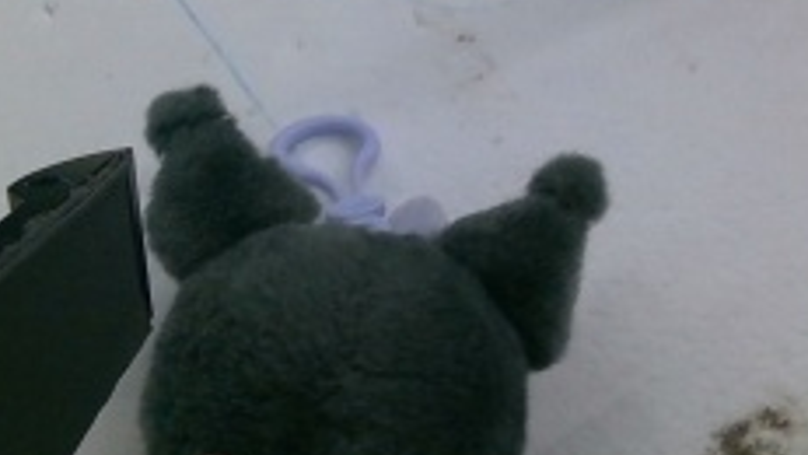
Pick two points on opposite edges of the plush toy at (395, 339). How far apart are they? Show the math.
Actual size ≈ 7.2 cm
Endpoints: (166, 325), (561, 350)
Size in pixels = √((561 − 166)² + (350 − 325)²) = 396 px
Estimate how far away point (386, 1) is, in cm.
23.1
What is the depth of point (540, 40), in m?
0.224
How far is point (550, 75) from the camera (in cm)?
21.7
